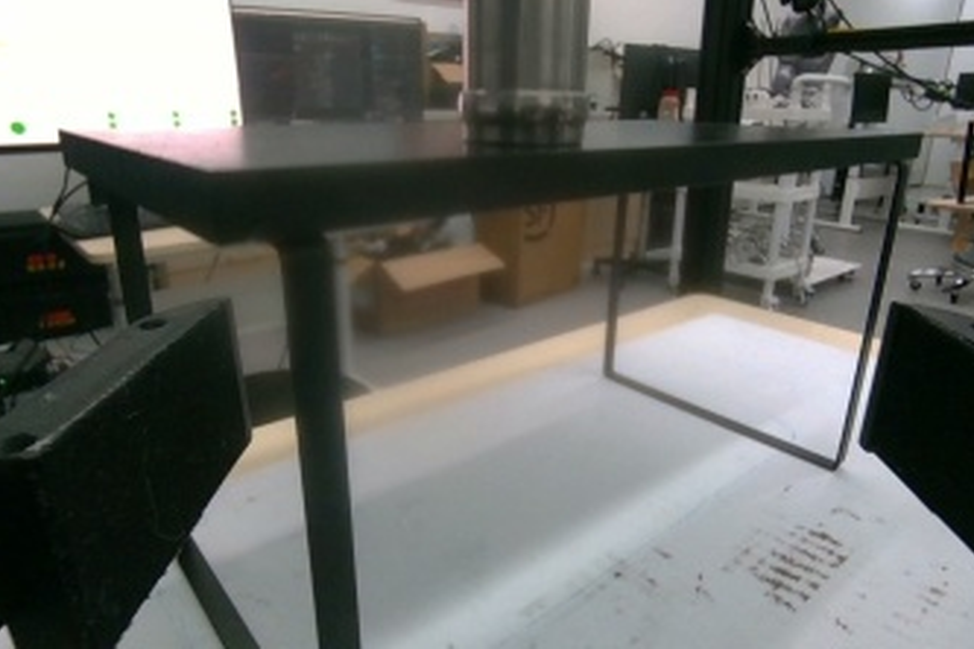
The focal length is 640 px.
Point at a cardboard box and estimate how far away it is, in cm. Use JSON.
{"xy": [413, 290], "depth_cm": 241.4}
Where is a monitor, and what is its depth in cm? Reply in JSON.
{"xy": [51, 48], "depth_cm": 127.7}
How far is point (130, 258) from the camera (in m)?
0.290
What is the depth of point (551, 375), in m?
0.557
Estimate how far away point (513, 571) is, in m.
0.327
